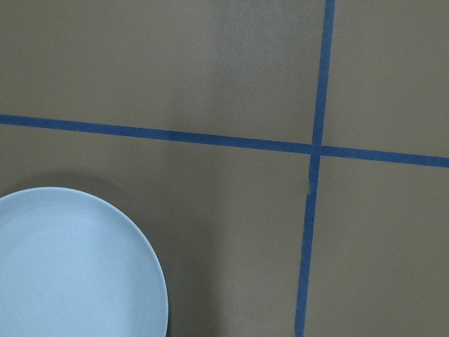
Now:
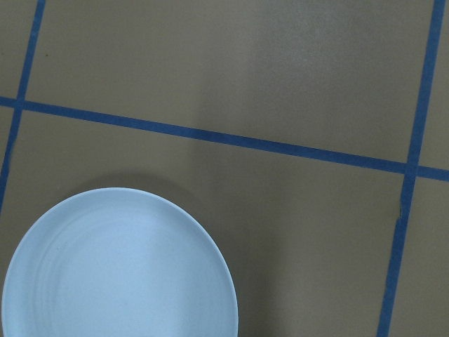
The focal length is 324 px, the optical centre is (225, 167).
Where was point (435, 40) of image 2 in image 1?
[329, 33]
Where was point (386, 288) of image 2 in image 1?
[302, 257]
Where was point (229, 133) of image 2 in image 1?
[152, 128]
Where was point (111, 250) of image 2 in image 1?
[46, 249]
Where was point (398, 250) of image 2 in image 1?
[310, 223]
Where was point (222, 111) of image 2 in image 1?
[143, 108]
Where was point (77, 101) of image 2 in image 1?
[0, 107]
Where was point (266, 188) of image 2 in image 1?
[190, 177]
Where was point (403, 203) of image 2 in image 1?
[311, 180]
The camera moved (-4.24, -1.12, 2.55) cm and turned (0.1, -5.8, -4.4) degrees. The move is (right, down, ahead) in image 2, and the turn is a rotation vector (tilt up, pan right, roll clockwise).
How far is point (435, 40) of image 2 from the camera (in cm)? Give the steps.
Match in image 1: (329, 33)
Lens distortion: small
Corrected for the turn = (329, 33) rotated by (-0.1, 5.8, 4.4) degrees = (377, 38)
Shift in x = 377 - 435 = -58 px
Pixels from centre = 377 - 225 = 152 px
Depth = (focal length × move right - pixels from centre × move ahead) / shift = (324 × (-4.24) - 152 × 2.55) / (-58) = (-1373.76 - 387.6) / (-58) = -1761.36 / (-58) = 30.4 cm
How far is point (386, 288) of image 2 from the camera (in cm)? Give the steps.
Match in image 1: (302, 257)
Lens distortion: small
Corrected for the turn = (302, 257) rotated by (-0.1, 5.8, 4.4) degrees = (330, 267)
Shift in x = 330 - 386 = -56 px
Pixels from centre = 330 - 225 = 105 px
Depth = (focal length × move right - pixels from centre × move ahead) / shift = (324 × (-4.24) - 105 × 2.55) / (-56) = (-1373.76 - 267.75) / (-56) = -1641.51 / (-56) = 29.3 cm
